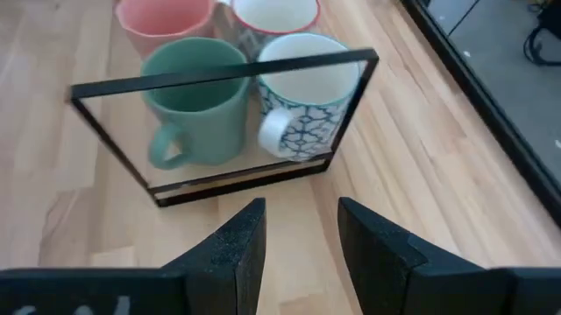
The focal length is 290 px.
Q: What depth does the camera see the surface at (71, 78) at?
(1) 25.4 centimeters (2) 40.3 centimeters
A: 2
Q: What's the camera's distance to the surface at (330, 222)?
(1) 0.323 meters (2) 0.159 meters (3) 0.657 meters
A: 1
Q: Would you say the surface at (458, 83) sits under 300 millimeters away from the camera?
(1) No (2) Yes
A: 1
